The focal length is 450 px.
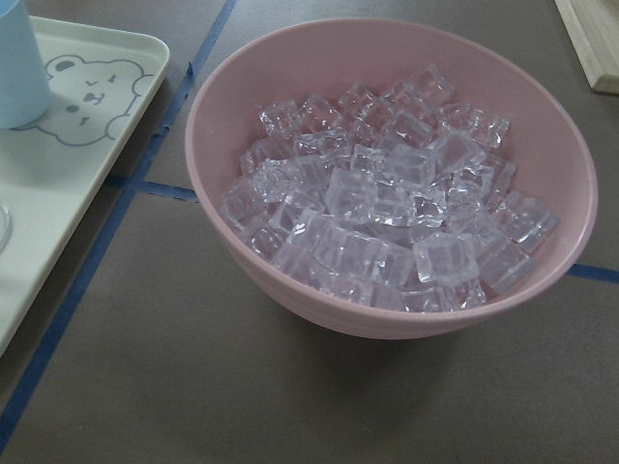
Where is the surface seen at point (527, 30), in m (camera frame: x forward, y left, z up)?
(0.463, -0.225, 0.211)

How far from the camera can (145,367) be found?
0.243 metres

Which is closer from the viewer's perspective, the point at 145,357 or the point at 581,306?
the point at 145,357

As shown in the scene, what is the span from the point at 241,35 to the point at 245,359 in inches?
12.17

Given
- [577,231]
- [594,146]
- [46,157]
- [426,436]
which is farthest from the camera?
[594,146]

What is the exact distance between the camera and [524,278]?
0.216m

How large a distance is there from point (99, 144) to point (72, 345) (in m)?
0.154

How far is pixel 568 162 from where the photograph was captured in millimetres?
241

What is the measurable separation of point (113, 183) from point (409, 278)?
8.46 inches

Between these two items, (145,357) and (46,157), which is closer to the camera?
(145,357)

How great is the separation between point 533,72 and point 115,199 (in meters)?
0.385

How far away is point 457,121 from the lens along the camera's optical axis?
0.293 m

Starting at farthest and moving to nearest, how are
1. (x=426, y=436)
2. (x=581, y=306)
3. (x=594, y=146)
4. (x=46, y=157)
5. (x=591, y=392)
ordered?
(x=594, y=146), (x=46, y=157), (x=581, y=306), (x=591, y=392), (x=426, y=436)

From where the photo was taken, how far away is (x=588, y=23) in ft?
1.475

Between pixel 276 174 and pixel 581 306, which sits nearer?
pixel 276 174

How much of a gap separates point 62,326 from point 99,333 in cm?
2.1

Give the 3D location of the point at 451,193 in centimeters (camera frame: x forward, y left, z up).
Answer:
(25.8, -8.1, 2.3)

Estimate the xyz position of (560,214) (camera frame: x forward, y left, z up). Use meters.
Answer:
(0.235, -0.131, 0.011)

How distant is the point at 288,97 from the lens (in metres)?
0.294

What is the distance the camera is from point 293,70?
11.36 inches

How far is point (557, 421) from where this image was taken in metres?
0.244

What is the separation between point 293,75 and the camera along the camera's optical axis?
290 millimetres
